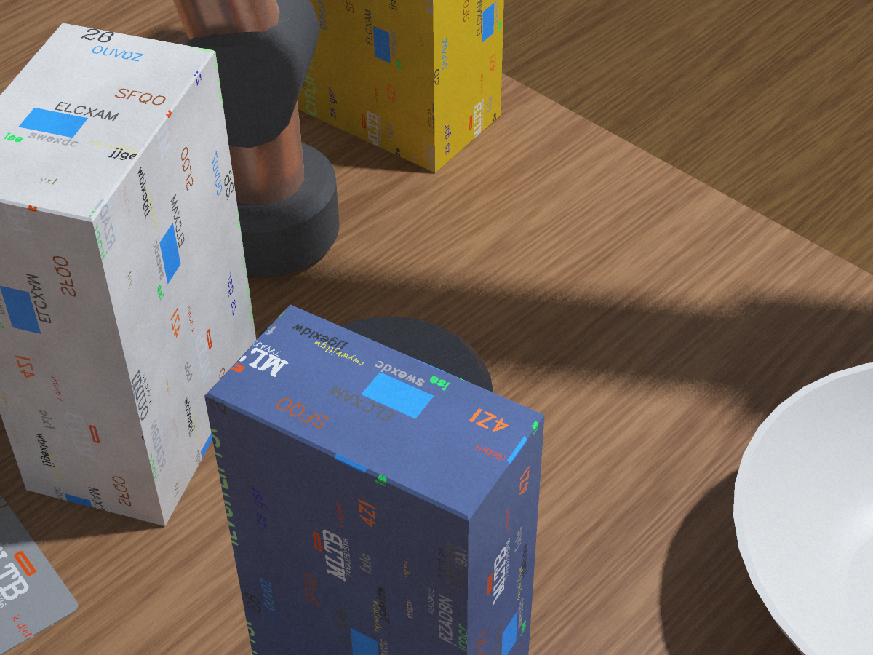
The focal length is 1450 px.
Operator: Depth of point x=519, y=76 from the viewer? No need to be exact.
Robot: ~2004 millimeters
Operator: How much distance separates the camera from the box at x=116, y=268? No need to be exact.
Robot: ~480 millimeters
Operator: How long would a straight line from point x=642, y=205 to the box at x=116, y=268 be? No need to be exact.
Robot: ~306 millimeters
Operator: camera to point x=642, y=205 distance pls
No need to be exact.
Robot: ~703 millimeters
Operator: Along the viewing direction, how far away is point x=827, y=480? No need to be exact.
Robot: ~564 millimeters
